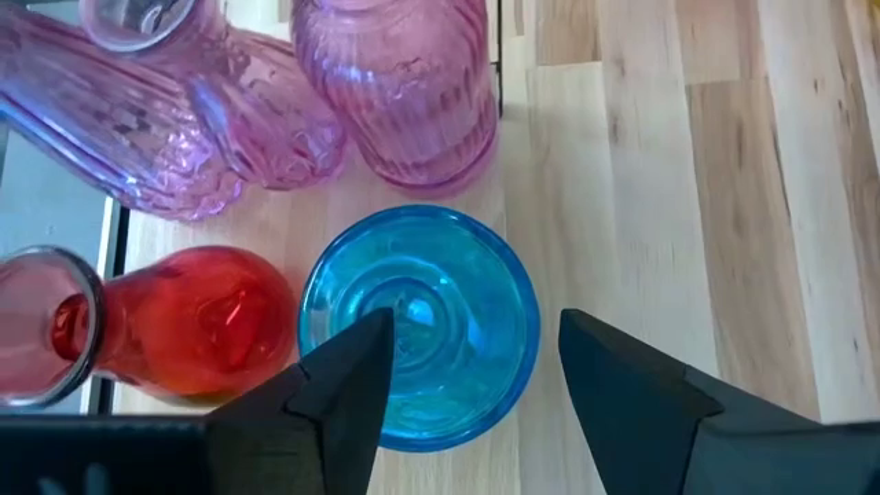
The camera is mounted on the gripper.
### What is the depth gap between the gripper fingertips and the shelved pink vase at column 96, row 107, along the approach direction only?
6.1 centimetres.

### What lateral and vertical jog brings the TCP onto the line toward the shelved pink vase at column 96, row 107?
12.8 centimetres to the left, 5.0 centimetres up.

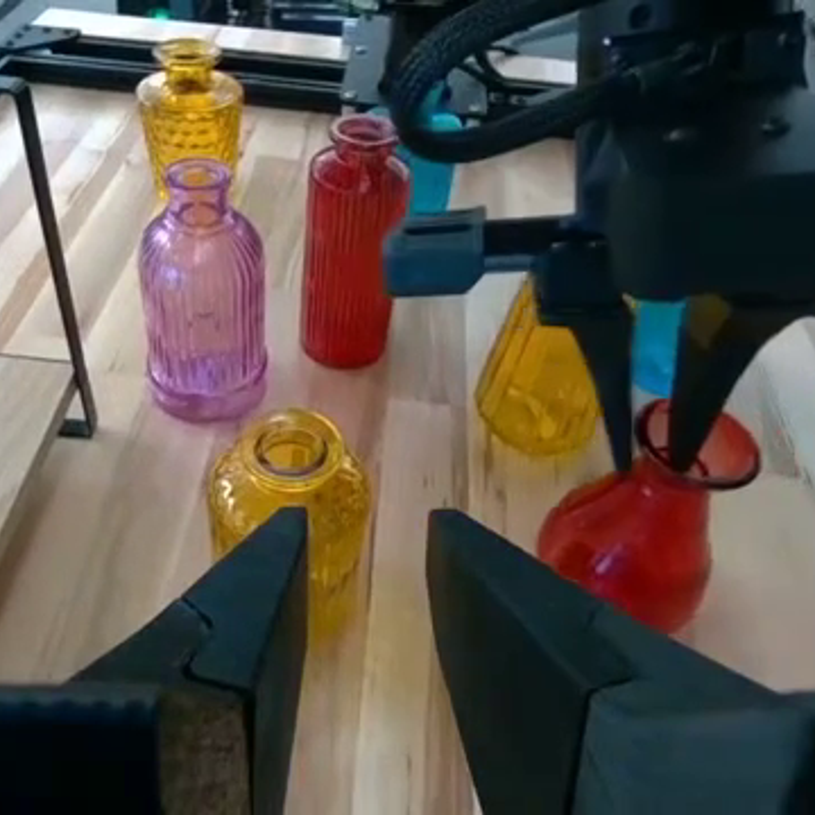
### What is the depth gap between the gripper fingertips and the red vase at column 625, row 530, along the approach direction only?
15.0 centimetres.

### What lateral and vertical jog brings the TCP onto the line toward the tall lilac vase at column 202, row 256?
6.0 centimetres to the left, 0.9 centimetres up.

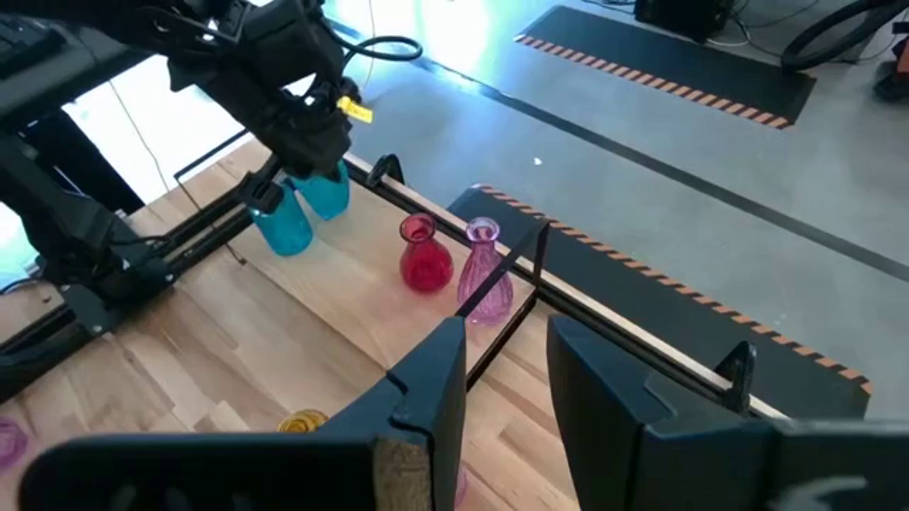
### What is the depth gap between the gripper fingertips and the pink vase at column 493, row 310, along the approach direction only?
39.3 centimetres.

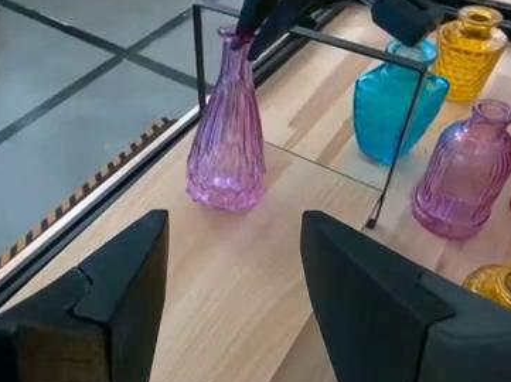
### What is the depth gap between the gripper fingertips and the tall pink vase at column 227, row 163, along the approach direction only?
26.3 centimetres.

